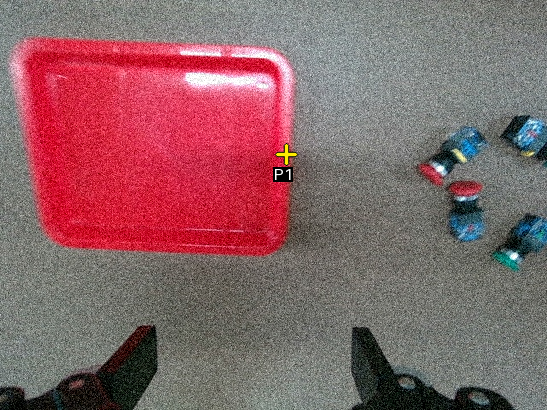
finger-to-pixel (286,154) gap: 288 millimetres
